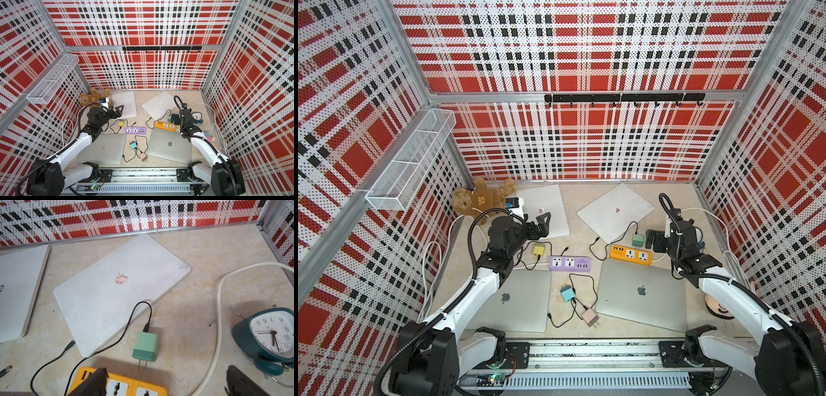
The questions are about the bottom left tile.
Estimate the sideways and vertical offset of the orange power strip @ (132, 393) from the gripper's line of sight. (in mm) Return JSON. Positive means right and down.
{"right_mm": -51, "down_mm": 110}
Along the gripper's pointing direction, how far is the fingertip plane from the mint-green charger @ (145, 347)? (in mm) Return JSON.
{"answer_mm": 110}
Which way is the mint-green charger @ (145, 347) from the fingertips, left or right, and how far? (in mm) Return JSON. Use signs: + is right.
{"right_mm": -36}
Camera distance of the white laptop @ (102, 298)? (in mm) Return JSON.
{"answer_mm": 296}
